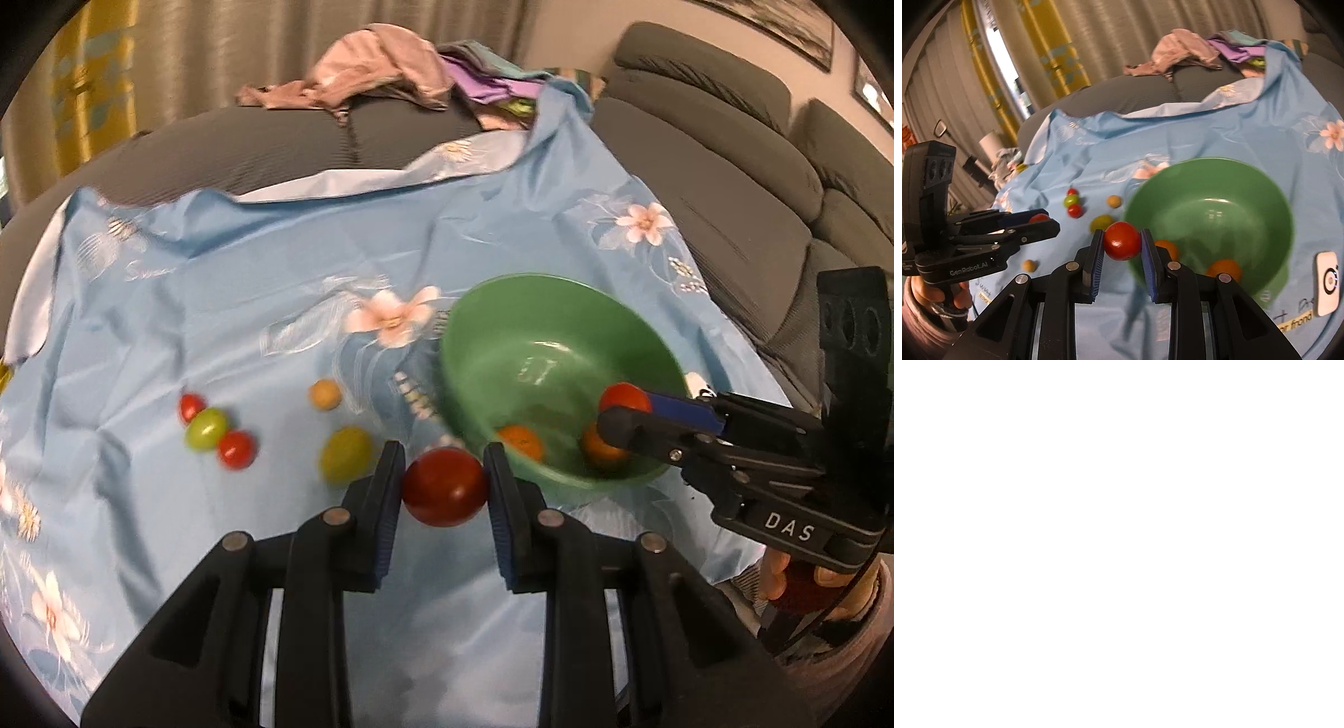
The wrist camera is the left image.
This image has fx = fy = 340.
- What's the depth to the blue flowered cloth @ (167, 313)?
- 288 millimetres.
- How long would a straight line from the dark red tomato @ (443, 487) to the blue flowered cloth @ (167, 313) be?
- 381 millimetres.
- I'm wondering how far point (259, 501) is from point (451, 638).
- 162 millimetres.
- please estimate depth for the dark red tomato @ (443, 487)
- 100 millimetres.
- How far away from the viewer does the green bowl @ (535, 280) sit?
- 302 millimetres.
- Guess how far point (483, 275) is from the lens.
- 423 millimetres.
